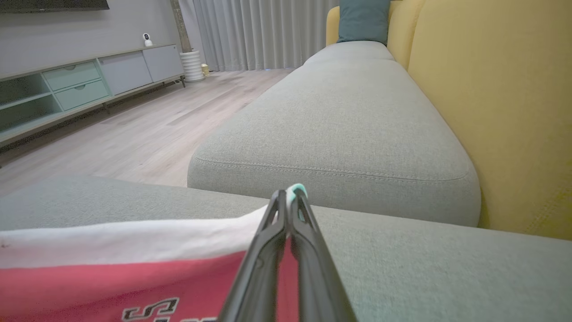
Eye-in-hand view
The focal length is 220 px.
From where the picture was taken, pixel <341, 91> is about 611 millimeters away.
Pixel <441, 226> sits 218 millimeters from the camera.
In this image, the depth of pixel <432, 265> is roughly 171 millimeters.
